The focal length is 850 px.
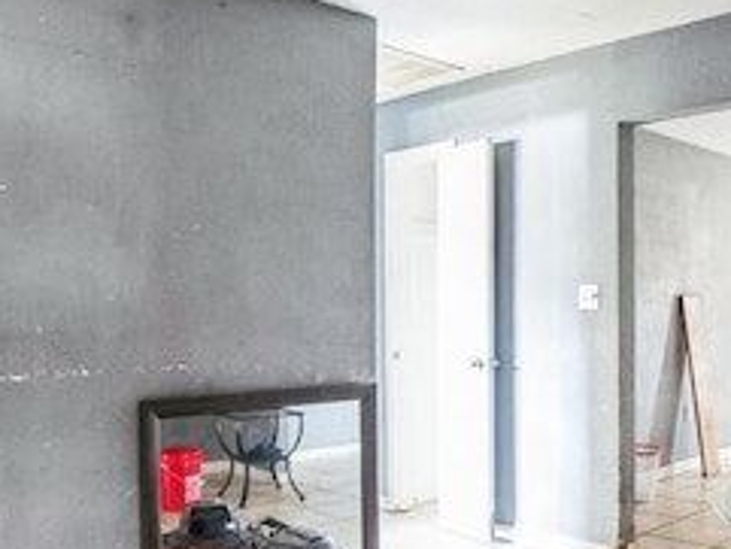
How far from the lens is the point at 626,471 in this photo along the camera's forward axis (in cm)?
410

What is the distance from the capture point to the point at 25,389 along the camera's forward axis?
3.04 m

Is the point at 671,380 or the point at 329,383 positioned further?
the point at 671,380

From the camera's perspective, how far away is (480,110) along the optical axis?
4.90 meters

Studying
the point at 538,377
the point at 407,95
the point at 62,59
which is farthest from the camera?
the point at 407,95

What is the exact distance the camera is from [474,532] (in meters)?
4.57

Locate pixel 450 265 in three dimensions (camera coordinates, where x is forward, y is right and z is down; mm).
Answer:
(4820, 508, -42)

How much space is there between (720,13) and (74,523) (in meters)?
3.37

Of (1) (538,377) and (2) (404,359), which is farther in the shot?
(2) (404,359)

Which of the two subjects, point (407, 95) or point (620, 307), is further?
point (407, 95)

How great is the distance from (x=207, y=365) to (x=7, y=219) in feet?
2.85

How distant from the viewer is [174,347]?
338 cm

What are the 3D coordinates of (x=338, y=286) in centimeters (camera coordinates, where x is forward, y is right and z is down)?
(383, -9, 6)

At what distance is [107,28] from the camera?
10.8 ft

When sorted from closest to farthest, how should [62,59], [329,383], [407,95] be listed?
[62,59]
[329,383]
[407,95]

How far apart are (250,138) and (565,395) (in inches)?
80.4

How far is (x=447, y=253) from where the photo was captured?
15.9 feet

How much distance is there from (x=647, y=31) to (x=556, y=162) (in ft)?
2.59

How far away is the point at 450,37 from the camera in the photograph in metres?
4.24

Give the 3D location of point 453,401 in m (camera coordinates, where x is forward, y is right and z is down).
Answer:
(4.81, 0.53, 0.74)

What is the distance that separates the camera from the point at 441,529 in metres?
4.77

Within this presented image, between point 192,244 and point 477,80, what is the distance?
2199 millimetres

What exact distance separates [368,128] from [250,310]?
1024 mm
